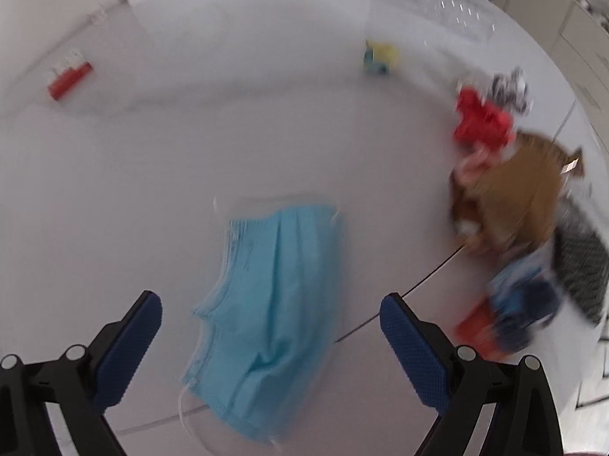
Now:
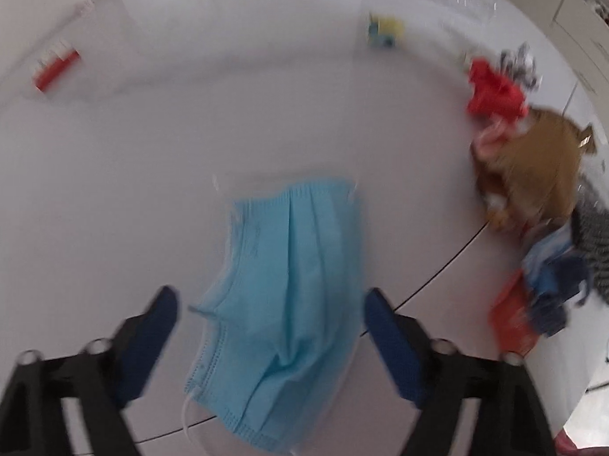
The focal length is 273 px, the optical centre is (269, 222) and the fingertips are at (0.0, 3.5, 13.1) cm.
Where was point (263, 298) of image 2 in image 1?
[250, 306]
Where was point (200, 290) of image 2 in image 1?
[198, 297]
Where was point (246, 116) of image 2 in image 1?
[246, 141]
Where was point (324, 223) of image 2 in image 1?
[307, 244]
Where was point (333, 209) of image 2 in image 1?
[315, 232]
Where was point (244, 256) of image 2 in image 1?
[237, 270]
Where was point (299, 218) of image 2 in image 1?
[285, 239]
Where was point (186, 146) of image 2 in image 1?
[191, 167]
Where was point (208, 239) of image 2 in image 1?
[206, 254]
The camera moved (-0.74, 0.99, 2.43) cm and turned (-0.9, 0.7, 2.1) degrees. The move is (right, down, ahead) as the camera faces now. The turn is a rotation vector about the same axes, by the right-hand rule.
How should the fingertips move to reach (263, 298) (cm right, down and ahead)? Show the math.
Match in image 1: (250, 306)
Lens distortion: small
Corrected for the turn = (250, 306) rotated by (0.9, -0.7, -2.1) degrees = (250, 302)
Parallax in x = 250 − 263 = -13 px
Pixels from centre = 250 − 269 = -19 px
Depth = (focal length × move right − pixels from centre × move ahead) / parallax = (273 × (-0.74) − (-19) × 2.43) / (-13) = (-202.02 − (-46.17)) / (-13) = -155.85 / (-13) = 12.0 cm
Right of the camera = (x − centre x) × depth / focal length = (263 − 269) × 12.0 / 273 = -0.3 cm
Down from the camera = (y − centre y) × depth / focal length = (298 − 222) × 12.0 / 273 = 3.3 cm
From the fingertips = (right, down, depth) − fingertips = (-0.3, 3.3, 12.0) − (0.0, 3.5, 13.1) = (-0.3, -0.2, -1.1) cm
If I closed now, would that point be between the fingertips? yes
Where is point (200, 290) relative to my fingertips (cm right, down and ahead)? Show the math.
Match in image 1: (198, 297)
Lens distortion: small
Corrected for the turn = (198, 297) rotated by (0.9, -0.7, -2.1) degrees = (197, 295)
Parallax in y = 295 − 290 = 5 px, too small to triangulate
Depth ≈ 14.8 cm
Right of the camera ≈ -3.9 cm
Down from the camera ≈ 3.8 cm
From the fingertips = (right, down, depth) − fingertips = (-3.9, 3.8, 14.8) − (0.0, 3.5, 13.1) = (-3.9, 0.3, 1.7) cm
If I closed now, would that point be between the fingertips? no
